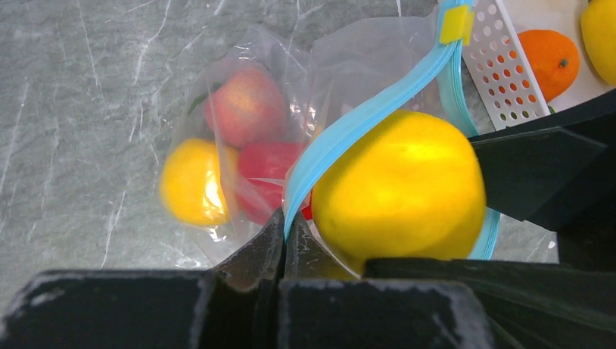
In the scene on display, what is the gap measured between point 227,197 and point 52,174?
18.6cm

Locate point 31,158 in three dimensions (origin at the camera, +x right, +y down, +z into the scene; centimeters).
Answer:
(-26.2, -1.5, 30.2)

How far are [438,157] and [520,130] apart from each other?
49 mm

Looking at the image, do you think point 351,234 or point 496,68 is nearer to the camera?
point 351,234

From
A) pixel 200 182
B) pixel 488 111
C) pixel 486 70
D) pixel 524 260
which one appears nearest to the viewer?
pixel 200 182

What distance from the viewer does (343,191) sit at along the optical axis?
0.404 ft

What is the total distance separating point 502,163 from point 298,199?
0.099m

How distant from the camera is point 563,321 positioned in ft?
0.218

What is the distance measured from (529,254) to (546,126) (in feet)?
1.087

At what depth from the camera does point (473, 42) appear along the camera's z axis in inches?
13.11

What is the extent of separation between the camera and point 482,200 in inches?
5.04

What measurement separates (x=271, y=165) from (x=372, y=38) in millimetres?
187

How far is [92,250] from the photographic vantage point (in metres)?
0.317

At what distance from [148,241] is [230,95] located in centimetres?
17.4

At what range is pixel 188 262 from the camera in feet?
1.090

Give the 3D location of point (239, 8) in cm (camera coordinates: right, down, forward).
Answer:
(-6.8, -16.5, 32.4)

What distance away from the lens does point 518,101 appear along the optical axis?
320 millimetres

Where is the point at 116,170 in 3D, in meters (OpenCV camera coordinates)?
(-0.188, -0.004, 0.315)

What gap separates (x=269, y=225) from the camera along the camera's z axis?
11.7cm

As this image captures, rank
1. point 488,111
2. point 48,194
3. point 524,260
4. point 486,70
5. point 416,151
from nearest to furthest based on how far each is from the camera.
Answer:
point 416,151 → point 48,194 → point 486,70 → point 488,111 → point 524,260

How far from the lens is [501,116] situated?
0.355m

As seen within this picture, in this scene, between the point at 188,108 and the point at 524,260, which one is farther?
the point at 524,260
